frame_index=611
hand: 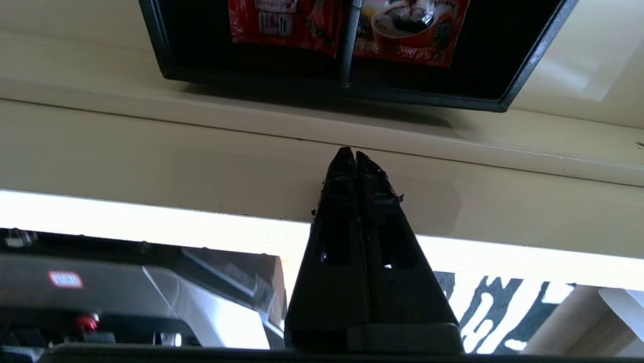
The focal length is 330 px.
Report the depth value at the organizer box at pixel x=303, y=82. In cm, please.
about 16.1cm
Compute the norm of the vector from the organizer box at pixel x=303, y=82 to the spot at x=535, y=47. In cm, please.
about 10.5cm
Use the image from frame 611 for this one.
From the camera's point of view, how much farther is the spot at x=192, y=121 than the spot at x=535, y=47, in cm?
about 2.4cm
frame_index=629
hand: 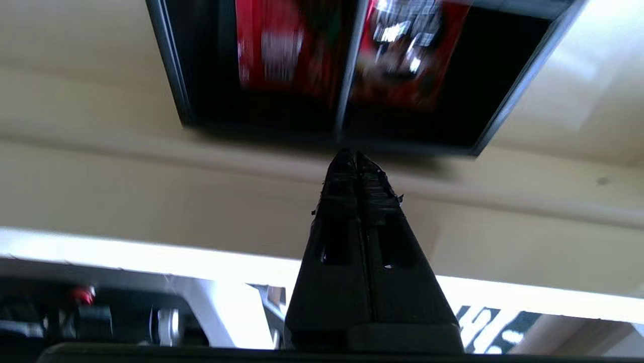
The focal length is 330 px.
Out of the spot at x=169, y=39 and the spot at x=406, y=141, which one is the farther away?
the spot at x=406, y=141
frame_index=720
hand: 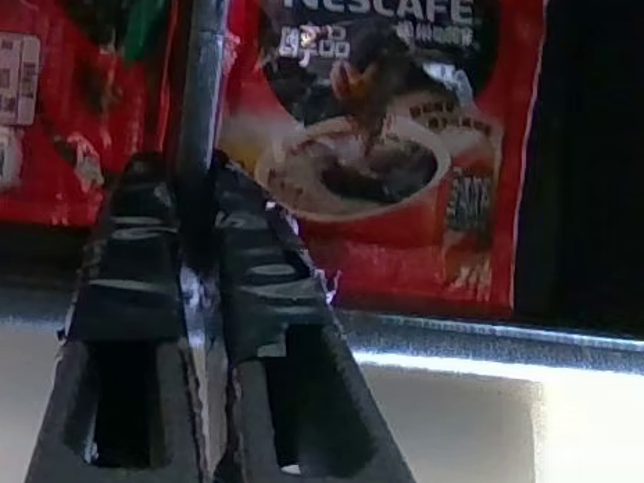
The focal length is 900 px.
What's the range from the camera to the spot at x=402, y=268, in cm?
about 17.2cm
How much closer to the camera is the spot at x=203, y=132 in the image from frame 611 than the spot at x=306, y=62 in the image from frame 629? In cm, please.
3.7cm
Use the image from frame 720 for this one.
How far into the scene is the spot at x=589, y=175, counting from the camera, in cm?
about 17.6cm
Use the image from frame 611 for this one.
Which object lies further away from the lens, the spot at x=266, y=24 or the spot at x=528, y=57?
the spot at x=266, y=24
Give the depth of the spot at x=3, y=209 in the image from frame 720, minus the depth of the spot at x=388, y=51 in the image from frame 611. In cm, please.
-2.8cm
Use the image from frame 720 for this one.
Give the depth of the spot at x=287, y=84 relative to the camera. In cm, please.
about 16.3cm
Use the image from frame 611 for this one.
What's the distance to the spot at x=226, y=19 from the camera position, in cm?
about 17.4cm
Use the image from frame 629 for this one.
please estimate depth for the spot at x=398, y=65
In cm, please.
about 20.1cm
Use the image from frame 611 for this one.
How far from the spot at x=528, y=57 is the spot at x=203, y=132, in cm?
about 15.4cm
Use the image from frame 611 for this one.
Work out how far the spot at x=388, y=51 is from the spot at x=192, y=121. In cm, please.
about 11.7cm
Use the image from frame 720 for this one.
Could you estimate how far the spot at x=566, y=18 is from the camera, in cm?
about 17.6cm
